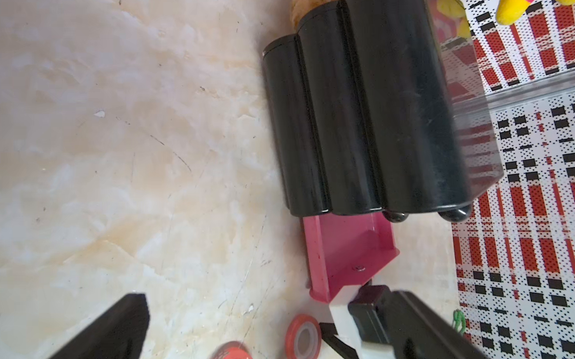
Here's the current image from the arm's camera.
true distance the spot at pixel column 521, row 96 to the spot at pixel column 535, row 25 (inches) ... 8.4
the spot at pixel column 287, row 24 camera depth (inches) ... 14.7
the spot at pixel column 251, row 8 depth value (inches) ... 12.9
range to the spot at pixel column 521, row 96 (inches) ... 27.7
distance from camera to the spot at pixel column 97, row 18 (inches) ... 7.9
